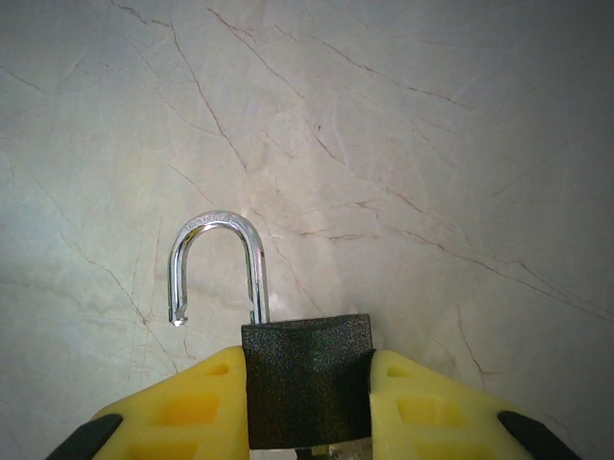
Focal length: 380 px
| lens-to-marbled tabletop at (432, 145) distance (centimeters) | 9.2 |
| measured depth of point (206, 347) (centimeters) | 12.2 |
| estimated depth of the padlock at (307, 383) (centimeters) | 8.1 |
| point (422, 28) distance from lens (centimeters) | 9.3 |
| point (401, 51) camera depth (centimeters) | 9.5 |
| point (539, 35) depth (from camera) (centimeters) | 8.2 |
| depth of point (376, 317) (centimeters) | 9.8 |
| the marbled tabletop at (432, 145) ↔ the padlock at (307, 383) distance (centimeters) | 6.3 |
